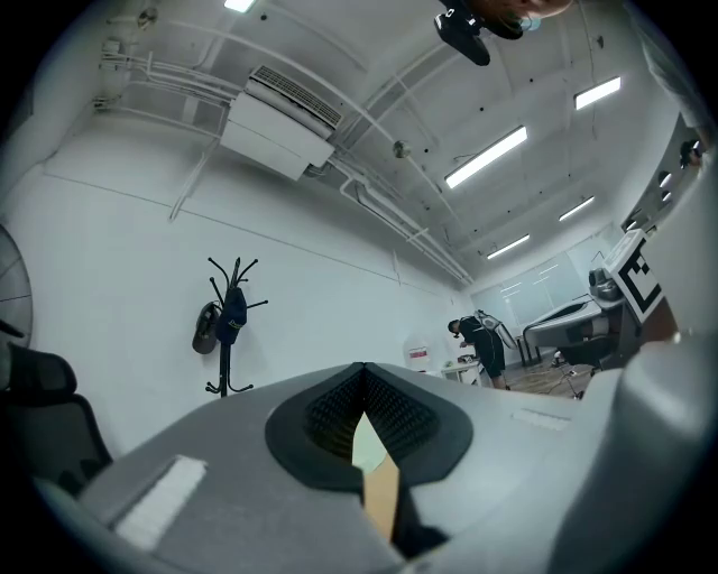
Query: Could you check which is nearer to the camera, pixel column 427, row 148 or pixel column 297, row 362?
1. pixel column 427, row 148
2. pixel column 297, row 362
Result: 2
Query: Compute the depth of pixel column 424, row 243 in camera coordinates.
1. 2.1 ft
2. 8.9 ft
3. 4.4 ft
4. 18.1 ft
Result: 2
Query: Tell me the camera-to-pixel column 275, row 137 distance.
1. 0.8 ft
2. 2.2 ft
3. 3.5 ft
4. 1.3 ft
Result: 3
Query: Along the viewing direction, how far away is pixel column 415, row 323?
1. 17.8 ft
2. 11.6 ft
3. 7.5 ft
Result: 3
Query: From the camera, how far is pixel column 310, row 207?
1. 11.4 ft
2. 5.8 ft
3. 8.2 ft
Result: 2
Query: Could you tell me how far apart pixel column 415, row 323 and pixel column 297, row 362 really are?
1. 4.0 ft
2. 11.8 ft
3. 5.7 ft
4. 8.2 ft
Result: 3
